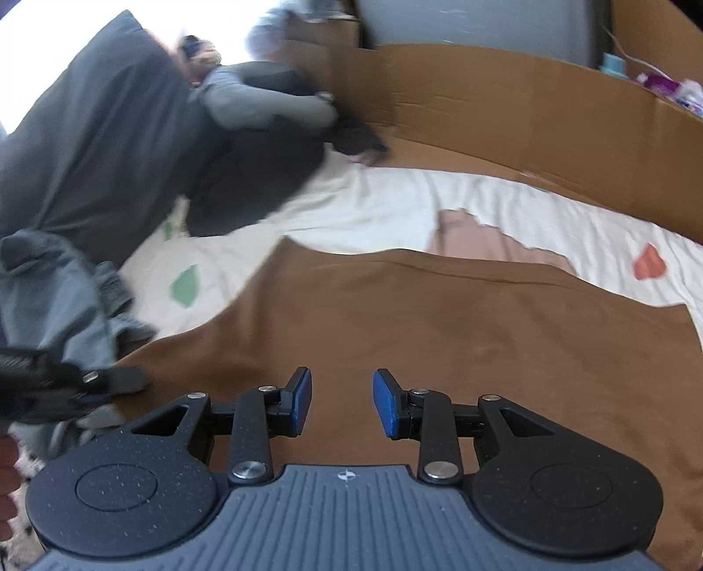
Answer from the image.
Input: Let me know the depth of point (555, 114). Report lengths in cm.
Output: 37.3 cm
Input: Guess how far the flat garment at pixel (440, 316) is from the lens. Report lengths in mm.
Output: 328 mm
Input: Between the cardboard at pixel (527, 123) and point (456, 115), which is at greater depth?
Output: point (456, 115)
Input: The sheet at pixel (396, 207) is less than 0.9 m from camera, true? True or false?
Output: true
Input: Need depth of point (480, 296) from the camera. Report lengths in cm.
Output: 33.1 cm
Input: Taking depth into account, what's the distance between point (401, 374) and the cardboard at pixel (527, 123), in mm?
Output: 449 mm
